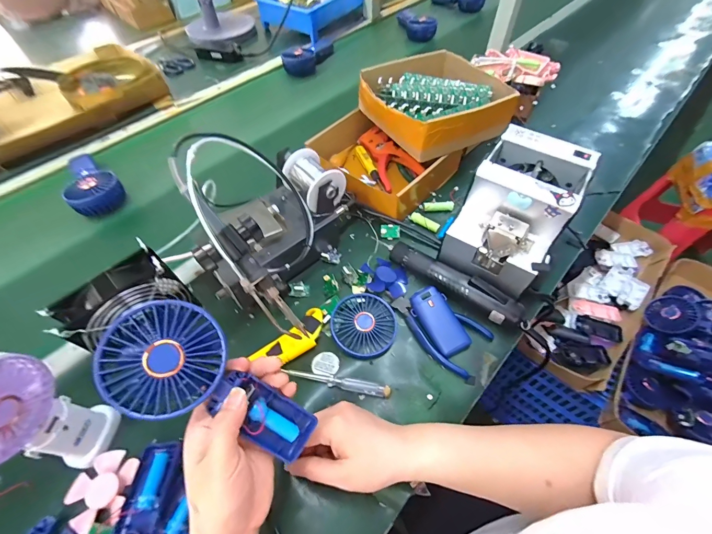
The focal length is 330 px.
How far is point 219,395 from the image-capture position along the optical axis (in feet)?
0.918

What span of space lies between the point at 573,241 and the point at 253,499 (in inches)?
21.77

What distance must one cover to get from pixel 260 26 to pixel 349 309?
985 millimetres

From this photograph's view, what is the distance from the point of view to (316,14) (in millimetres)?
899

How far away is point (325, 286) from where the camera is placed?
486 mm

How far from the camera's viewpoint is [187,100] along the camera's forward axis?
79.1 cm

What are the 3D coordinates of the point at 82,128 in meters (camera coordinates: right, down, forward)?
(-0.587, -0.298, 0.718)

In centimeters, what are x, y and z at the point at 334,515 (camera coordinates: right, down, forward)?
(-2.2, 25.2, 33.8)

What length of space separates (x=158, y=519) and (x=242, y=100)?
2.869ft

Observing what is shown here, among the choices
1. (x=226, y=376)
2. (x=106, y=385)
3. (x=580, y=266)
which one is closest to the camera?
(x=106, y=385)

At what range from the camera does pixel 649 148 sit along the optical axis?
2.126ft

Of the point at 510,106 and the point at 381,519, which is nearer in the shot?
the point at 381,519

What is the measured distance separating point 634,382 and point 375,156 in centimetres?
68.1

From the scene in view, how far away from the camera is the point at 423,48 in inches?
39.60

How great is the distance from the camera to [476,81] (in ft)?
1.973

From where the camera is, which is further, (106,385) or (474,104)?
(474,104)

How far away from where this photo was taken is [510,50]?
70.7 centimetres

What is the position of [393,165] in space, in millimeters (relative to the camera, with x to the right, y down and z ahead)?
(72, -194, 638)

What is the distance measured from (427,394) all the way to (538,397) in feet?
1.950

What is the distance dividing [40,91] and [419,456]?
3.783 ft

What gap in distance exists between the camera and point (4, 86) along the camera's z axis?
0.762 m

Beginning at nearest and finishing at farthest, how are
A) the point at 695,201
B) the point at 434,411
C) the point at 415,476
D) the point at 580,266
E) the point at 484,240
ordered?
the point at 415,476, the point at 434,411, the point at 484,240, the point at 580,266, the point at 695,201

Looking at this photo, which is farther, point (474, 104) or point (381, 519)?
point (474, 104)
